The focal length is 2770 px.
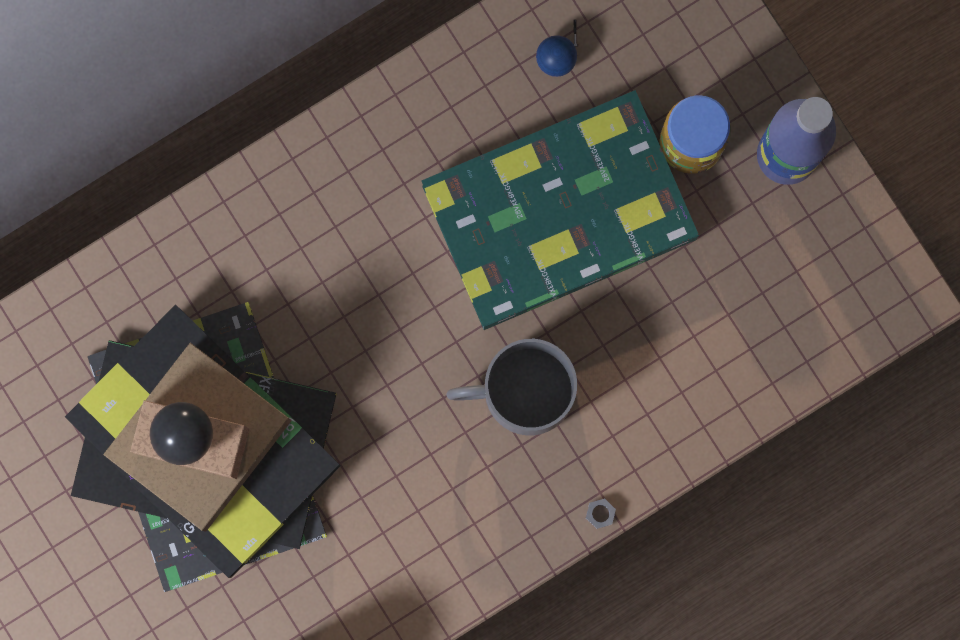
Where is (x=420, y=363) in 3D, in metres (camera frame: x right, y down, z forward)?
(-0.057, 0.042, 2.674)

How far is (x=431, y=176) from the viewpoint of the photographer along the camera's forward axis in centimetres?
265.5

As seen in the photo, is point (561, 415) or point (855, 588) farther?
point (855, 588)

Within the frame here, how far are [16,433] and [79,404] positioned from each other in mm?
91

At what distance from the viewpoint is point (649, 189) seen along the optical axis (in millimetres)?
2653

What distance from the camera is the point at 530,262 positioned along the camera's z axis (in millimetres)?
2647

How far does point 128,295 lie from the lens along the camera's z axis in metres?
2.681

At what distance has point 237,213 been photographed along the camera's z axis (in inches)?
105.84

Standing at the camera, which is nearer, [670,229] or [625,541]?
[670,229]

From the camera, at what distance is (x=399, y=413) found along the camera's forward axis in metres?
2.669

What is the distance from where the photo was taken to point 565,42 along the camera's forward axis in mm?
2668

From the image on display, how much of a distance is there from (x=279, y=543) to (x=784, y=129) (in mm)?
616

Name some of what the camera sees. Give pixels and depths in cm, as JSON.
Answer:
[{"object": "jar", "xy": [695, 134], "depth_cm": 259.4}, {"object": "nut", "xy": [607, 506], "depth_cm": 264.6}]

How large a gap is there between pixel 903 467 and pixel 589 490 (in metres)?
0.837

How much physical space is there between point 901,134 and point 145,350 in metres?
1.193

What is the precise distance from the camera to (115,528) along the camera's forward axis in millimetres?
2659

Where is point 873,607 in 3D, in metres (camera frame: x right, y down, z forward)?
(0.479, 0.350, 3.373)
